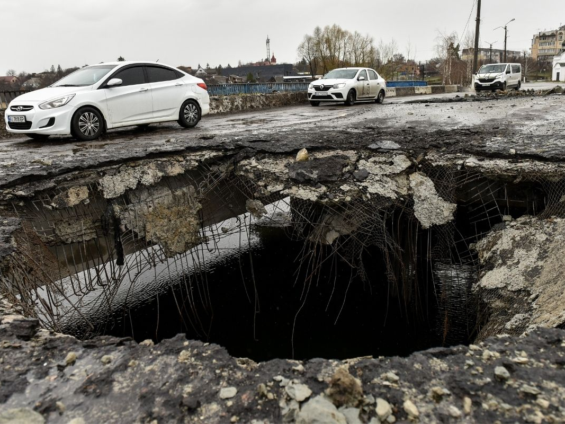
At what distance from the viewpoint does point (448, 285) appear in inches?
266

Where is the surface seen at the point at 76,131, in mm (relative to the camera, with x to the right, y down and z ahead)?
(-3323, -1295, 6959)

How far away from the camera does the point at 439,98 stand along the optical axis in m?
14.5

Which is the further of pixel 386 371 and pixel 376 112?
pixel 376 112

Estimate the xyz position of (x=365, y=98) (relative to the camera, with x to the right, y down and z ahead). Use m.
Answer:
(2.90, -3.95, 15.06)

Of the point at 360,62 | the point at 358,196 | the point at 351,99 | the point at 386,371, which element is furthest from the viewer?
the point at 360,62

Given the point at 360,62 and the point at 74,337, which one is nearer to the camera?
the point at 74,337

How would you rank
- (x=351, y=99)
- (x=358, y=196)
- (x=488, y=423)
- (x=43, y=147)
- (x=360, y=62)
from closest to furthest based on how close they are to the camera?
(x=488, y=423), (x=358, y=196), (x=43, y=147), (x=351, y=99), (x=360, y=62)

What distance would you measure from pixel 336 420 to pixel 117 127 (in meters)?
7.56

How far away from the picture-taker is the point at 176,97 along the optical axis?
27.5 ft

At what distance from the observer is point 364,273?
5.18 metres

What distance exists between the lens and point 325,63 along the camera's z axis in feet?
106

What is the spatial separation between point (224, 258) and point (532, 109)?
24.5ft

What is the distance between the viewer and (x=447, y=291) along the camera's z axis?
6623 millimetres

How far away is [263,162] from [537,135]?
3.41 meters

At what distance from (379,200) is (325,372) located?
3146 mm

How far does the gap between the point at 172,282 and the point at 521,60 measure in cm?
8704

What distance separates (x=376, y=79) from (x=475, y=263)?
1063 centimetres

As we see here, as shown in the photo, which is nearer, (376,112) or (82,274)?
(82,274)

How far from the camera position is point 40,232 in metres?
4.45

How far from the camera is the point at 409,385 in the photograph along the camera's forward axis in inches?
69.3

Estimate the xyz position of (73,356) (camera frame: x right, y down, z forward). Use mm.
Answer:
(-951, 657, 1967)

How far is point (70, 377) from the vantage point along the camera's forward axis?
1856 millimetres
